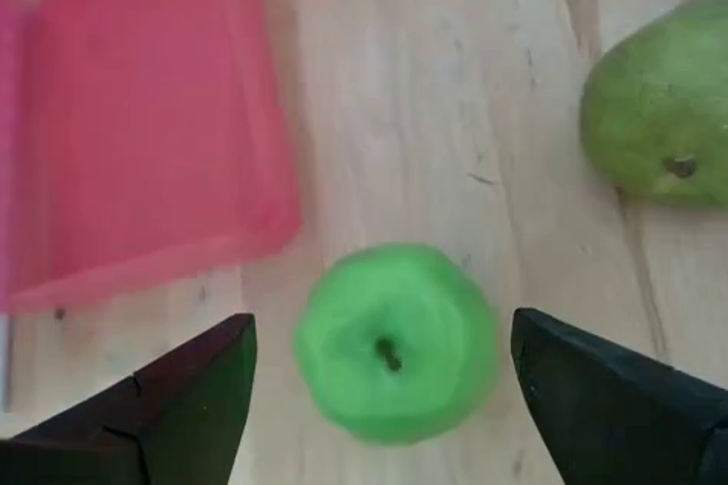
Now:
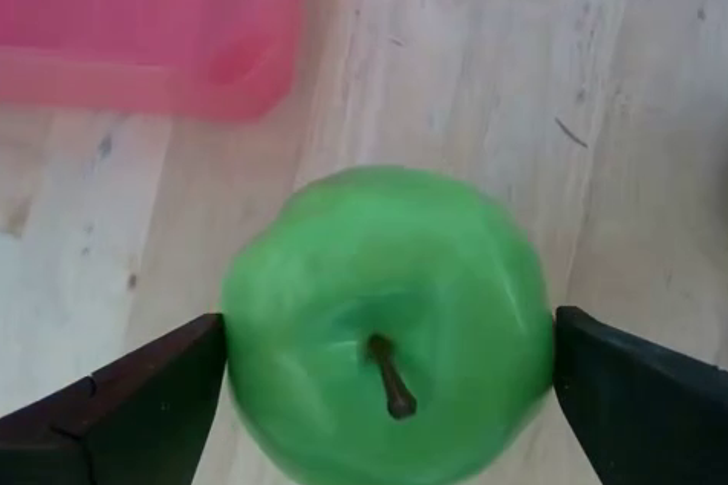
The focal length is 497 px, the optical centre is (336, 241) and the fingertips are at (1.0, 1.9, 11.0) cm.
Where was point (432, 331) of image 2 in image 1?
[410, 328]
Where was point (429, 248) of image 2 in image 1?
[396, 285]
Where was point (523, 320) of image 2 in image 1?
[459, 306]
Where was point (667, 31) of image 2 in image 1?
[517, 99]
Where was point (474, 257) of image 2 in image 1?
[422, 283]
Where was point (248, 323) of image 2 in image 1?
[314, 349]
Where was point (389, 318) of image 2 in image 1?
[385, 328]
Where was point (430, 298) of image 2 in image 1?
[404, 311]
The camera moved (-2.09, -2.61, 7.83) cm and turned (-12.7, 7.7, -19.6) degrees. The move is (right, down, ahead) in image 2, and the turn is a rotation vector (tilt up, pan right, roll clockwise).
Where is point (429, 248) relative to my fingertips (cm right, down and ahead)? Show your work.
Match in image 1: (396, 285)
Lens distortion: small
Corrected for the turn = (396, 285) rotated by (12.7, -7.7, 19.6) degrees = (331, 183)
Disparity in x = 331 - 429 = -98 px
Pixels from centre = 331 - 336 = -5 px
Depth = (focal length · move right - pixels from centre · move ahead) / disparity = (497 · (-2.09) - (-5) · 7.83) / (-98) = (-1038.73 - (-39.15)) / (-98) = -999.58 / (-98) = 10.2 cm
Right of the camera = (x - centre x) · depth / focal length = (429 - 336) · 10.2 / 497 = 1.9 cm
Down from the camera = (y - centre y) · depth / focal length = (248 - 241) · 10.2 / 497 = 0.1 cm
From the fingertips = (right, down, depth) - fingertips = (1.9, 0.1, 10.2) - (1.0, 1.9, 11.0) = (0.9, -1.8, -0.8) cm
If I closed now, would that point be between the fingertips? no
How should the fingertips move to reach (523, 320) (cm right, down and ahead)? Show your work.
Match in image 1: (459, 306)
Lens distortion: small
Corrected for the turn = (459, 306) rotated by (12.7, -7.7, 19.6) degrees = (381, 222)
Disparity in x = 381 - 523 = -142 px
Pixels from centre = 381 - 336 = 45 px
Depth = (focal length · move right - pixels from centre · move ahead) / disparity = (497 · (-2.09) - 45 · 7.83) / (-142) = (-1038.73 - 352.35) / (-142) = -1391.08 / (-142) = 9.8 cm
Right of the camera = (x - centre x) · depth / focal length = (523 - 336) · 9.8 / 497 = 3.7 cm
Down from the camera = (y - centre y) · depth / focal length = (320 - 241) · 9.8 / 497 = 1.6 cm
From the fingertips = (right, down, depth) - fingertips = (3.7, 1.6, 9.8) - (1.0, 1.9, 11.0) = (2.7, -0.3, -1.2) cm
If I closed now, would that point be between the fingertips? maybe
